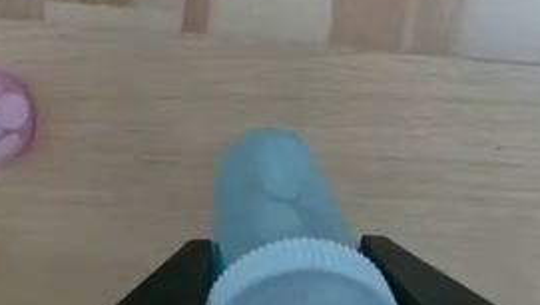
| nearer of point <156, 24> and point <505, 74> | point <505, 74> |
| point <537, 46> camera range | 18.8 cm |
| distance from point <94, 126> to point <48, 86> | 1.5 cm |
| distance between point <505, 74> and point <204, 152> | 6.9 cm |
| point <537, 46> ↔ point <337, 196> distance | 8.0 cm |
